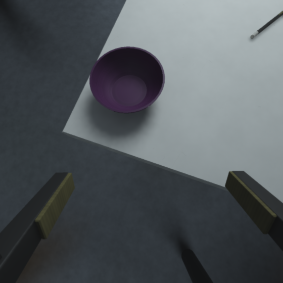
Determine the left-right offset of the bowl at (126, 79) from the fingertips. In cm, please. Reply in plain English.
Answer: Measured left/right from the fingertips, the bowl at (126, 79) sits 2.7 centimeters to the left.
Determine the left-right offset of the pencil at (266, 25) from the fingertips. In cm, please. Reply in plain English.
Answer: Measured left/right from the fingertips, the pencil at (266, 25) sits 24.2 centimeters to the right.
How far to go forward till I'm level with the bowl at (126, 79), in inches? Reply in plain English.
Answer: The remaining forward travel before the fingers are even with the bowl at (126, 79) is 8.1 inches.
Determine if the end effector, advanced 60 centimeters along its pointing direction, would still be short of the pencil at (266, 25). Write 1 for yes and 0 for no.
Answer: 0
